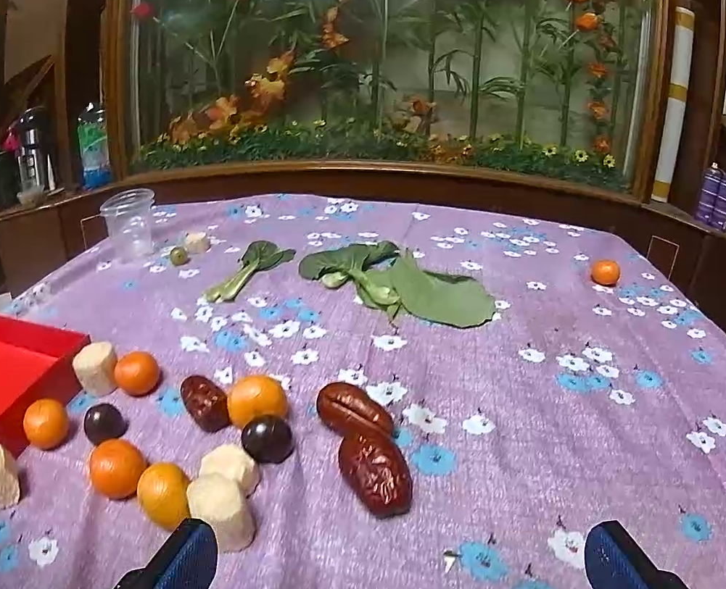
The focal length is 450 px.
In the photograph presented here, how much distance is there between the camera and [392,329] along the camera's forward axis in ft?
1.209

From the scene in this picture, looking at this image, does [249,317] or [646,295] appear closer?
[249,317]

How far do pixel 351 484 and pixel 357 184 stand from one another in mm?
1252

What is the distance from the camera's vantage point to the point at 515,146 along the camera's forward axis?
1.367 metres

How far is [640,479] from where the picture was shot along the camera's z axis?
0.704 feet

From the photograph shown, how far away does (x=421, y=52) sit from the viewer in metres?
1.282

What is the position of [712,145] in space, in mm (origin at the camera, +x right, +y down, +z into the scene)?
(1178, -614, 1151)

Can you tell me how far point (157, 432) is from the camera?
25.3 cm

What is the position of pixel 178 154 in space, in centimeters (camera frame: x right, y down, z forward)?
(-64.6, -51.9, 142.9)

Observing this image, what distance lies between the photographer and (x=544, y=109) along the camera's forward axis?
4.341 feet

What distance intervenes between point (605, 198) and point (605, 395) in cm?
121.8

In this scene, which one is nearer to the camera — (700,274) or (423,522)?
(423,522)

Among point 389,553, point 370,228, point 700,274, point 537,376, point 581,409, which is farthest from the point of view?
point 700,274

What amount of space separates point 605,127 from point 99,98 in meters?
1.773

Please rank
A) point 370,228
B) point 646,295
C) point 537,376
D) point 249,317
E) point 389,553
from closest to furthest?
point 389,553 → point 537,376 → point 249,317 → point 646,295 → point 370,228

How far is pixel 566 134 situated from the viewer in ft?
4.380

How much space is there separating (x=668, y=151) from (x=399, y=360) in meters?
1.575

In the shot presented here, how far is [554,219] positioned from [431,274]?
105.9 cm

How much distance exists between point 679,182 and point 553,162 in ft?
1.743

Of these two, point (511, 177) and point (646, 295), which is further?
point (511, 177)

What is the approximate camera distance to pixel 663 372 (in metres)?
0.322

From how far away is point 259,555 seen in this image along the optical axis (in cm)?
17.7

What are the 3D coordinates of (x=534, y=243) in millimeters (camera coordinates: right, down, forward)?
(245, -82, 615)
